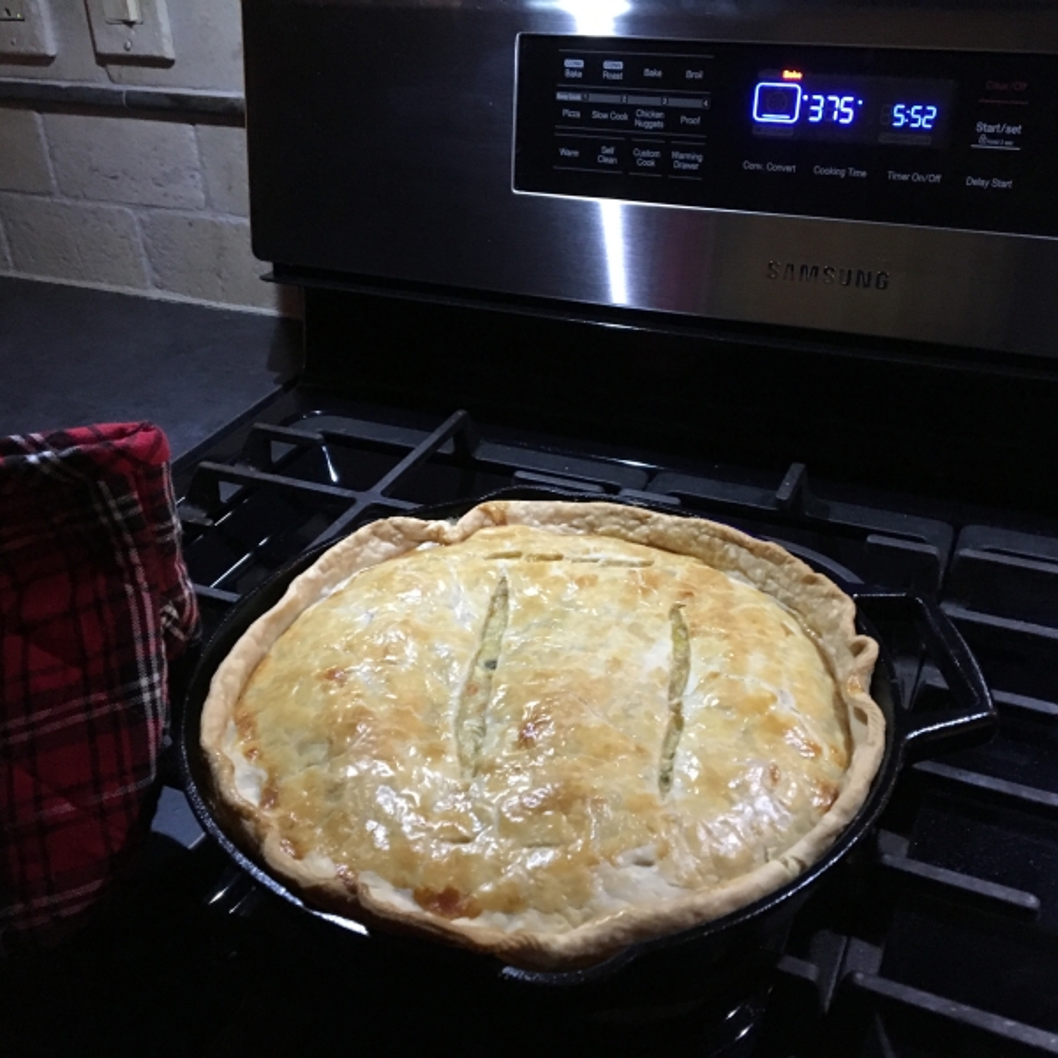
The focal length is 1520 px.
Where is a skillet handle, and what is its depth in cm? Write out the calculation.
Location: (954, 676)
Edge pixels: (901, 593), (963, 746)
Apparent span = √((963 - 901)² + (746 - 593)²) = 165 px
True span ≈ 7.1 cm
Distance from the camera = focal length · true span / apparent span = 1520 · 7.1 / 165 = 65.4 cm
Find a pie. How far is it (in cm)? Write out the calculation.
Location: (545, 729)
Edge pixels: (207, 745), (879, 713)
Apparent span = √((879 - 207)² + (745 - 713)²) = 673 px
True span ≈ 29.2 cm
Distance from the camera = focal length · true span / apparent span = 1520 · 29.2 / 673 = 65.9 cm
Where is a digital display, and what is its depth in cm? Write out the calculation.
Location: (852, 108)
Edge pixels: (752, 103), (949, 113)
Apparent span = √((949 - 752)² + (113 - 103)²) = 197 px
True span ≈ 10.4 cm
Distance from the camera = focal length · true span / apparent span = 1520 · 10.4 / 197 = 80.2 cm
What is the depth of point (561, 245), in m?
0.89
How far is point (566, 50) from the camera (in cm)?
84.5
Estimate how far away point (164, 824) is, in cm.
63.9
